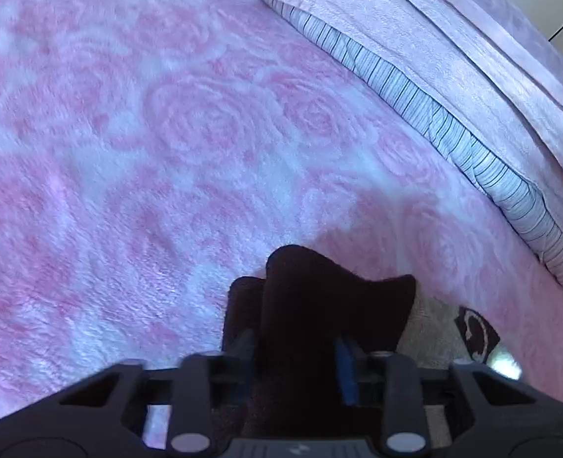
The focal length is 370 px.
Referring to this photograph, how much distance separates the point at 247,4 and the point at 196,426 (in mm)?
558

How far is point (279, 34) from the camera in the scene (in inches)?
18.06

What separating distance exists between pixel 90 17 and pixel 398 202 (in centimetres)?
38.2

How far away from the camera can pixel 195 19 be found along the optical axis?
0.38 meters

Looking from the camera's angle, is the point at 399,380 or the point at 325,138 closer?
the point at 399,380

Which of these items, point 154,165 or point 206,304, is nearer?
point 206,304

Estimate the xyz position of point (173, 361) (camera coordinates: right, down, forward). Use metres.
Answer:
(-0.057, 0.068, 0.178)

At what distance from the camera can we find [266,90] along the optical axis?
36.5 cm

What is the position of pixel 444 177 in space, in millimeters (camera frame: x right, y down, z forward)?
(223, -74, 471)

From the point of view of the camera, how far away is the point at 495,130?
1.459ft

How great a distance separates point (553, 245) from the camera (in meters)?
0.48

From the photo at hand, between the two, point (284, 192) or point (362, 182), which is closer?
point (284, 192)

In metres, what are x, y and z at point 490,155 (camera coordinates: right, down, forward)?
(0.298, -0.109, 0.461)

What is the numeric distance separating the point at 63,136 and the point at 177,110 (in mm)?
99

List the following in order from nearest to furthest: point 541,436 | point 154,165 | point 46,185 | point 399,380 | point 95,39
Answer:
point 541,436, point 399,380, point 46,185, point 154,165, point 95,39

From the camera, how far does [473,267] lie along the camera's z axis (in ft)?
1.29

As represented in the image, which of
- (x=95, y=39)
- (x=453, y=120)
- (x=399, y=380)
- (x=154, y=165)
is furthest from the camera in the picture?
(x=453, y=120)

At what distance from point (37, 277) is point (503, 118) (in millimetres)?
550

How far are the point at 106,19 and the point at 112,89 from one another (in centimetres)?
12.4

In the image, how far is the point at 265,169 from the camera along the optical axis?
0.30 m

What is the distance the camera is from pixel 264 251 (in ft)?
0.82

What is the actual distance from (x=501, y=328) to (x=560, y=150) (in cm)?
27.6

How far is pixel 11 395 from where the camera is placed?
122 millimetres
